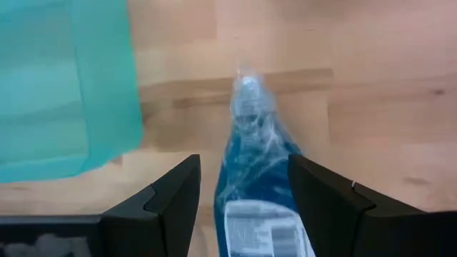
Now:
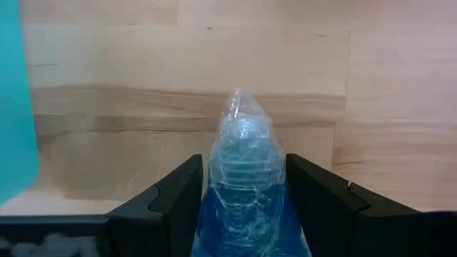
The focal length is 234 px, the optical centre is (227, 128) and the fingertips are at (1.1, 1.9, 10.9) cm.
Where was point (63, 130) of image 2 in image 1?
[157, 110]
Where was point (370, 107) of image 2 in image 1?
[350, 73]
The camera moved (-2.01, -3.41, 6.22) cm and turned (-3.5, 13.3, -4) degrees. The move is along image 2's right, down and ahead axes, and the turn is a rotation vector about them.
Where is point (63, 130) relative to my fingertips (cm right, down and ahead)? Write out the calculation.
Match in image 1: (157, 110)
Lens distortion: small
Without the rotation = (157, 110) rotated by (3.5, -13.3, 4) degrees = (94, 85)
Shift in y = 85 − 130 = -45 px
Pixels from centre = 85 − 128 = -43 px
Depth = (focal length × move down − pixels from centre × move ahead) / shift = (234 × (-3.41) − (-43) × 6.22) / (-45) = (-797.94 − (-267.46)) / (-45) = -530.48 / (-45) = 11.8 cm
Right of the camera = (x − centre x) × depth / focal length = (63 − 227) × 11.8 / 234 = -8.3 cm
Down from the camera = (y − centre y) × depth / focal length = (130 − 128) × 11.8 / 234 = 0.1 cm
Offset = (right, down, depth) − fingertips = (-8.3, 0.1, 11.8) − (1.1, 1.9, 10.9) = (-9.4, -1.8, 0.9) cm
Between the fingers? no
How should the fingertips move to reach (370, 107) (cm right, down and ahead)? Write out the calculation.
Match in image 1: (350, 73)
Lens distortion: small
Without the rotation = (350, 73) rotated by (3.5, -13.3, 4) degrees = (292, 70)
Shift in x = 292 − 370 = -78 px
Pixels from centre = 292 − 227 = 65 px
Depth = (focal length × move right − pixels from centre × move ahead) / shift = (234 × (-2.01) − 65 × 6.22) / (-78) = (-470.34 − 404.3) / (-78) = -874.64 / (-78) = 11.2 cm
Right of the camera = (x − centre x) × depth / focal length = (370 − 227) × 11.2 / 234 = 6.8 cm
Down from the camera = (y − centre y) × depth / focal length = (107 − 128) × 11.2 / 234 = -1.0 cm
Offset = (right, down, depth) − fingertips = (6.8, -1.0, 11.2) − (1.1, 1.9, 10.9) = (5.7, -2.9, 0.3) cm
Between the fingers? no
